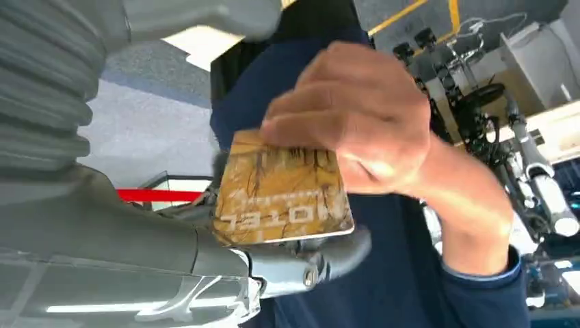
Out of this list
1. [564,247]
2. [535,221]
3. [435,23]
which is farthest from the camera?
[564,247]

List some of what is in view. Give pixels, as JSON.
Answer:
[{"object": "gold card", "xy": [282, 189]}]

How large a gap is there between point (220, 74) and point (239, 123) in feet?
0.438

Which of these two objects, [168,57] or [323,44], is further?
[168,57]

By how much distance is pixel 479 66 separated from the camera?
2.455 m

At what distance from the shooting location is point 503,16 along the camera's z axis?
6.594 feet

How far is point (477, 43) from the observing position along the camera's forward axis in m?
2.244

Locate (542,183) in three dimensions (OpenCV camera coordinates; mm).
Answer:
(1250, 86, 1455)

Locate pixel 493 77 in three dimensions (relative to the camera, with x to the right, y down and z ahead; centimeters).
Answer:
(160.3, -70.2, 231.3)

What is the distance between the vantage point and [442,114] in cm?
188.6

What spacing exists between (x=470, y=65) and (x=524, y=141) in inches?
46.65

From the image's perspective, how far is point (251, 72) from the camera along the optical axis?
503 millimetres

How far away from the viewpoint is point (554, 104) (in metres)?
1.950

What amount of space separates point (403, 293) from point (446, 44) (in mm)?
2267

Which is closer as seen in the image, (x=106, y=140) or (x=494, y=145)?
(x=494, y=145)

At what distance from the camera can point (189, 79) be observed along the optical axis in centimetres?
178.8

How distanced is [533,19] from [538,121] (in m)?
0.769

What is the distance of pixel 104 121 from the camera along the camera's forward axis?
1950 mm
